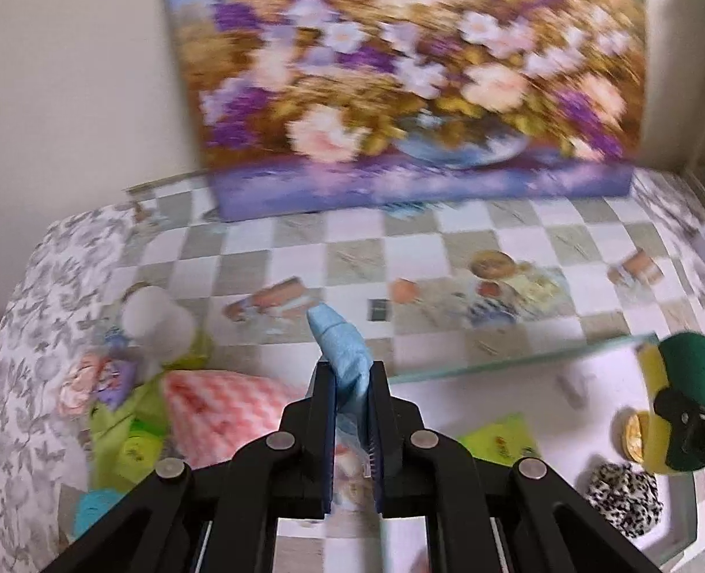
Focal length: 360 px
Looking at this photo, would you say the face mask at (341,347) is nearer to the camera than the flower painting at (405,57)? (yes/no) Yes.
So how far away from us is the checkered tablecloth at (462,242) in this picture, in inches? 15.3 inches.
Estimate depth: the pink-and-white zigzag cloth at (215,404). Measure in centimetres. 25.3 centimetres.
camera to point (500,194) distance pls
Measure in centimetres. 41.7 centimetres.
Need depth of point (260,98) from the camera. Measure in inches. 13.7 inches.
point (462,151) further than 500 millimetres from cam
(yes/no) No.
